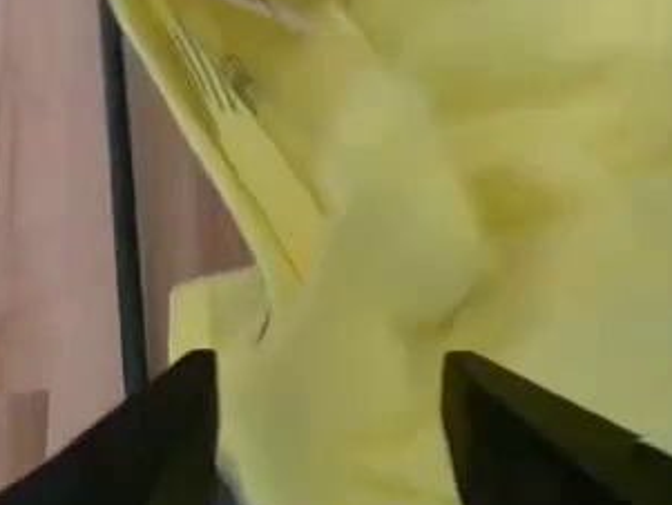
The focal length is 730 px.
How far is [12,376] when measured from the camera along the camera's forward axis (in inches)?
11.35

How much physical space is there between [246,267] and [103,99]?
0.362 feet

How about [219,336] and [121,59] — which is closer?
[219,336]

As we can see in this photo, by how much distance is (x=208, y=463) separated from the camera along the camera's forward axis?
8.9 cm

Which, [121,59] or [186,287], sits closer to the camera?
[186,287]

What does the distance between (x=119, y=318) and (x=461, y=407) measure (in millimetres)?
207

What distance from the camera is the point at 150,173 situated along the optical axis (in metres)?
0.293

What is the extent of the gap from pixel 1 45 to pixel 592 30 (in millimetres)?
272

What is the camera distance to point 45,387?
0.282 meters

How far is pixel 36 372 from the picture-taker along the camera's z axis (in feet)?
0.937

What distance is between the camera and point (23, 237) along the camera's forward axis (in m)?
0.307

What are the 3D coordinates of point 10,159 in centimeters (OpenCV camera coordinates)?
(-15.1, -4.3, 32.2)

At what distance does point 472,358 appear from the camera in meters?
0.103

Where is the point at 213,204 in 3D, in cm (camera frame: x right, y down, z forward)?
(-4.8, -1.9, 28.0)

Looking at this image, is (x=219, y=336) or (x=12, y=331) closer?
(x=219, y=336)

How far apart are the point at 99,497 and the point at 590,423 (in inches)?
2.09

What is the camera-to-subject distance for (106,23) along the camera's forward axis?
1.062 ft

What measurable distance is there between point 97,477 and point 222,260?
210 millimetres

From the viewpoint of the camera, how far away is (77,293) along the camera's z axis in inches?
11.41

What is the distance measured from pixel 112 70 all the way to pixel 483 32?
166 mm

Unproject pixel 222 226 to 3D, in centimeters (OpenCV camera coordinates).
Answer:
(-4.4, -1.0, 27.6)
